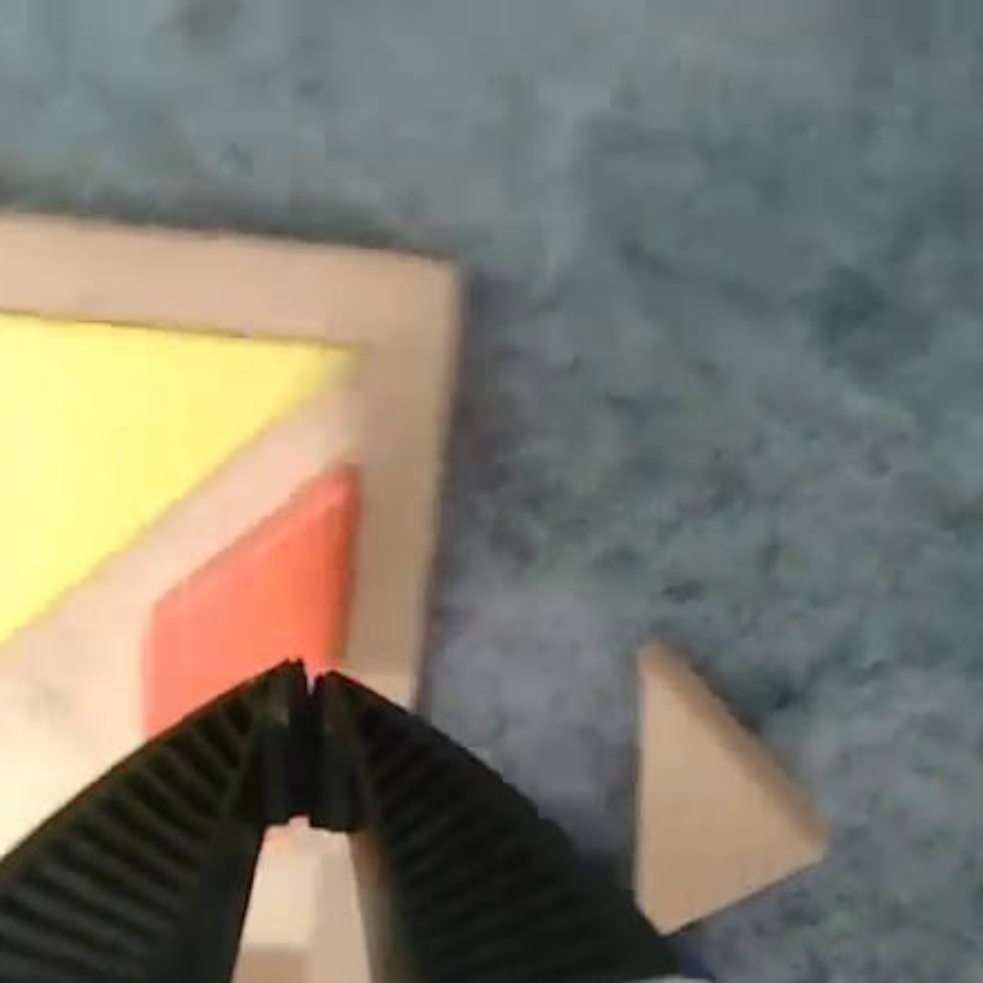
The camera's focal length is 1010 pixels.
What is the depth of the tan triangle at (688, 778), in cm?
13.6
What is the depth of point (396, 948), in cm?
8.6
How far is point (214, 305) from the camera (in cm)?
11.4
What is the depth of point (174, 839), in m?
0.094
